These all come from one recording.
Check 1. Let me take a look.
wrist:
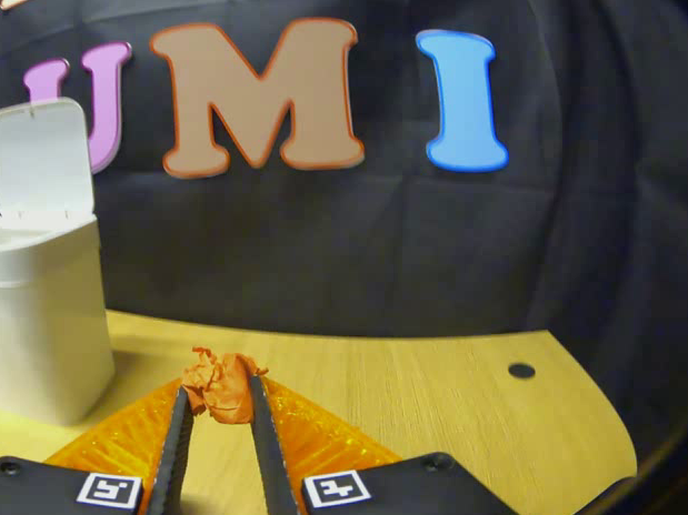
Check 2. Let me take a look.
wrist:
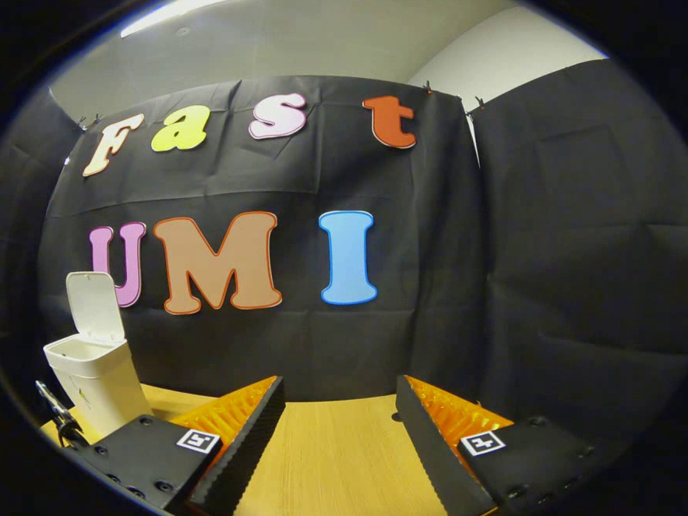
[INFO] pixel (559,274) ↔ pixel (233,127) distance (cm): 109.4
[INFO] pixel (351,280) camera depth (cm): 70.0
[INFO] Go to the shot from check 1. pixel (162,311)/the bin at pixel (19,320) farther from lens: pixel (162,311)
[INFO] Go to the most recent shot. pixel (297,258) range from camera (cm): 68.1
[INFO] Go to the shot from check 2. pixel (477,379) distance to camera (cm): 74.4
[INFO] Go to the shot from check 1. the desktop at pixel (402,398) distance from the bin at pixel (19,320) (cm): 49.9
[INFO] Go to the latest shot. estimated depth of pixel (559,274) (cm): 50.7
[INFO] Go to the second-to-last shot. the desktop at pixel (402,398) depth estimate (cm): 49.6
